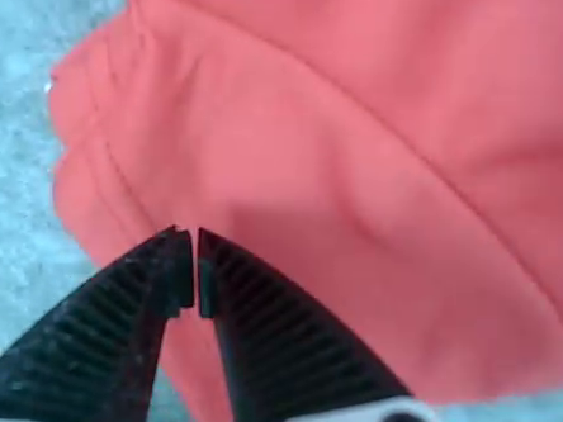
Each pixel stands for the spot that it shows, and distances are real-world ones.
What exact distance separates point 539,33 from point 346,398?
0.08m

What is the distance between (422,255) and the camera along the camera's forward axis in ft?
0.46

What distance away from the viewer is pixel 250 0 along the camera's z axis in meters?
0.11

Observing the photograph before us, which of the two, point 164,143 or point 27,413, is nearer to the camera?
point 27,413

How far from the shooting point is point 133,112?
12.1cm

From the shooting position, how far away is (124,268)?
11.3 cm

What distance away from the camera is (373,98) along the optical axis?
123 mm

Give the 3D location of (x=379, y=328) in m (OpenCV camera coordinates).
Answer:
(0.024, 0.029, 0.149)

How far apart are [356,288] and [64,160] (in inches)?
2.99

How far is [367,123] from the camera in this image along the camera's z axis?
125 mm

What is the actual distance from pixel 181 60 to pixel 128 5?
15mm

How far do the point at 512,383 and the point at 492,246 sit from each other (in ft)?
0.13

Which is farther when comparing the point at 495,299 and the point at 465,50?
the point at 495,299

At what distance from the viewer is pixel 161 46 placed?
0.374 feet

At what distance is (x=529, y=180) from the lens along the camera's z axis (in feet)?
0.44

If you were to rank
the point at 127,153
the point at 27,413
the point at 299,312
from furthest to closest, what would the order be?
the point at 127,153, the point at 299,312, the point at 27,413

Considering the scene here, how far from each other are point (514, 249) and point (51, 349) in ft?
0.34

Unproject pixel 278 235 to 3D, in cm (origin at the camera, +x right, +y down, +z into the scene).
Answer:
(-0.1, 0.6, 13.6)

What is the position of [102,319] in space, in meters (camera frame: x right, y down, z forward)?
(-0.031, 0.019, 0.100)

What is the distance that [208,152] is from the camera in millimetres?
128

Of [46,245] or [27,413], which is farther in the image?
[46,245]

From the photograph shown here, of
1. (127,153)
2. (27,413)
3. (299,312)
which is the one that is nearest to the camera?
(27,413)

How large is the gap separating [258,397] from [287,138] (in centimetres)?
5.8
